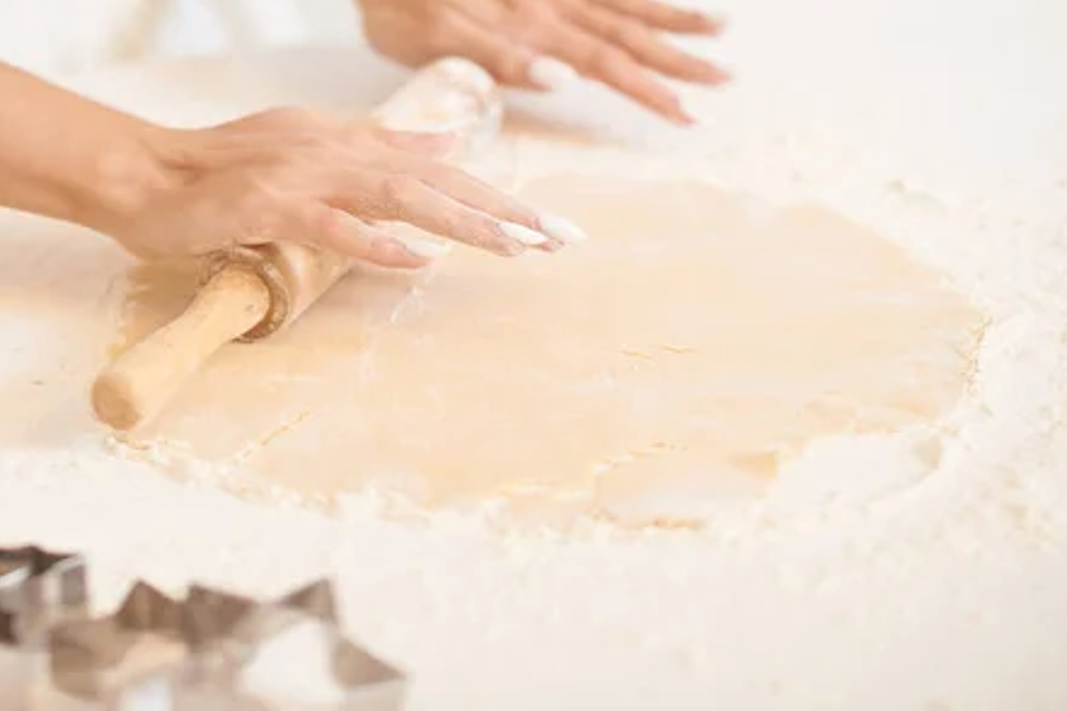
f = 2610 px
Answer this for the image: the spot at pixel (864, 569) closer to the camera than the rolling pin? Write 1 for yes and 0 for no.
1
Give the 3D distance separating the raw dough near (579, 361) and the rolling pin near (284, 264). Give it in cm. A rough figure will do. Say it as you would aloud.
twelve centimetres
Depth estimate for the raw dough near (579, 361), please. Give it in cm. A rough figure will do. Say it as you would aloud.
ninety-eight centimetres
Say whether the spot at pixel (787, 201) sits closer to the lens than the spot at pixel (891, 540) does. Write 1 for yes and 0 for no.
0
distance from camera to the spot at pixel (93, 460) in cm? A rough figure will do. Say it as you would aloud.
ninety-two centimetres
